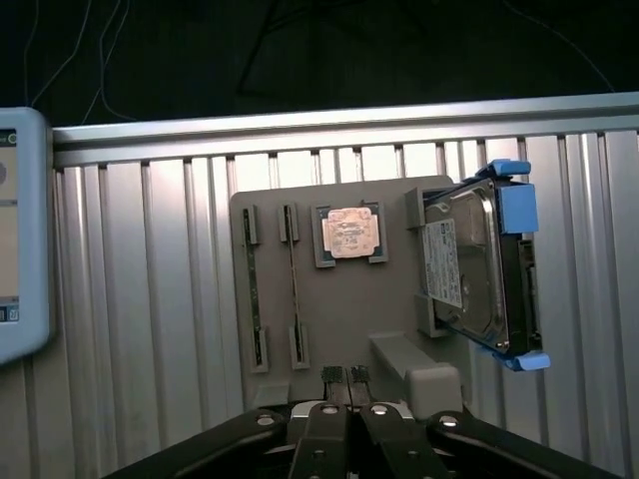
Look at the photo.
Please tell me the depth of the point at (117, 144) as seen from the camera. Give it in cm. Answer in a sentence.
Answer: Its depth is about 36.7 cm.
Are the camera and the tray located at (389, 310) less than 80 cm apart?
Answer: yes
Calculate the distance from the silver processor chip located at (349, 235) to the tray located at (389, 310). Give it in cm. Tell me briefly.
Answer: approx 8.0 cm
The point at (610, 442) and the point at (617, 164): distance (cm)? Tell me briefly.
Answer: ~26.9 cm
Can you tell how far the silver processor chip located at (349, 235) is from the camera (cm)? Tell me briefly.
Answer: Somewhere near 34.9 cm.
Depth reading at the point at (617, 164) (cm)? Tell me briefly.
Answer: About 37.9 cm from the camera.
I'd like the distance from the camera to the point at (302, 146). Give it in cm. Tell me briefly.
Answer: Roughly 37.2 cm from the viewpoint.
